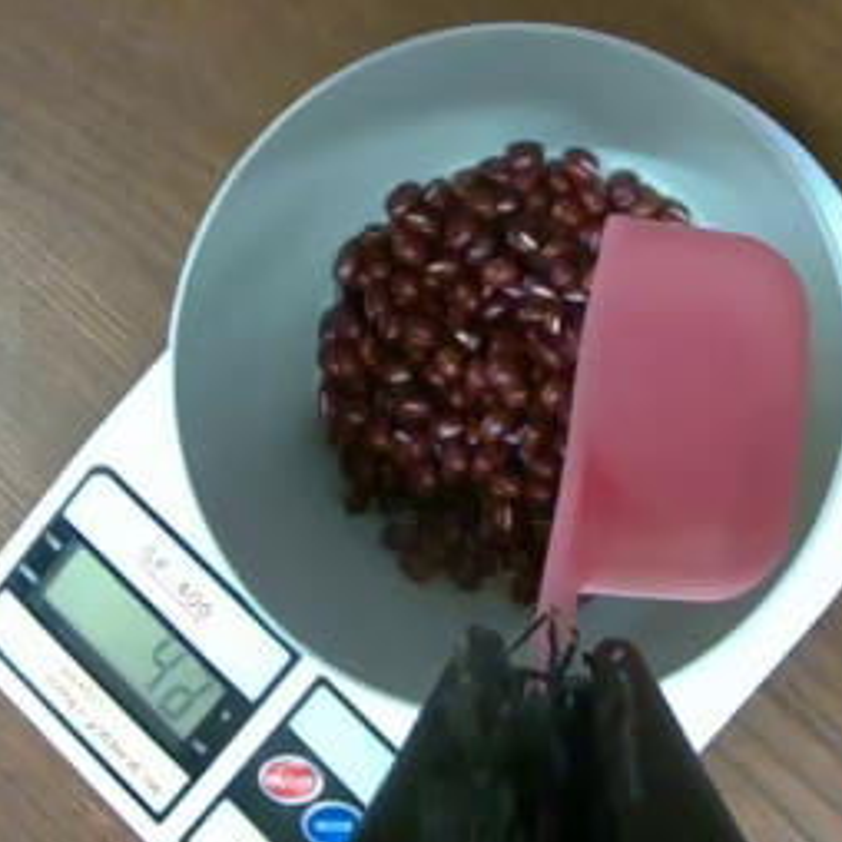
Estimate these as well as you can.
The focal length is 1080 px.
the scoop located at <677, 495> measured length:
4.0 cm
the scoop located at <677, 495> real width:
2.4 cm
which nearer the scoop located at <677, 495> vs the bowl located at <469, 87>:
The scoop
